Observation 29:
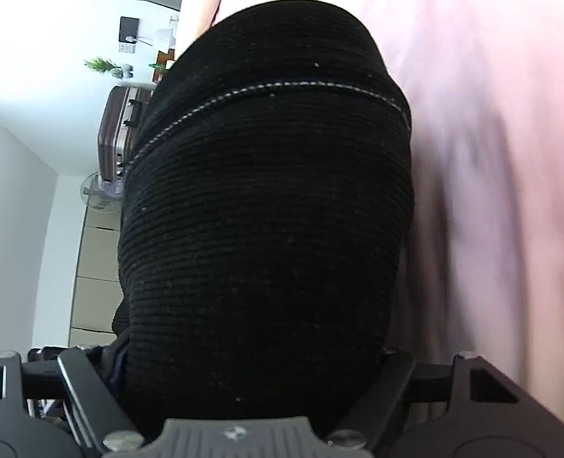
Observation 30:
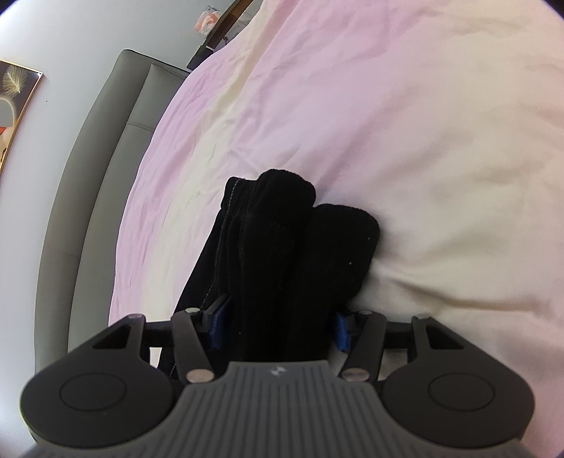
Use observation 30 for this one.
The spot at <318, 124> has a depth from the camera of 0.186 m.
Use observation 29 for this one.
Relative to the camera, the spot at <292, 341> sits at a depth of 0.084 m.
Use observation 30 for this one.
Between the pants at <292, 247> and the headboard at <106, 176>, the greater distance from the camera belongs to the headboard.
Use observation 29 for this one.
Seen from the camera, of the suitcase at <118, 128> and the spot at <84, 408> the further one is the suitcase at <118, 128>.
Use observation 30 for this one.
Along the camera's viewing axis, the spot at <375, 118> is 0.141 m out.
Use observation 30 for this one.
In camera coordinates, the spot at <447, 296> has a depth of 0.092 m.
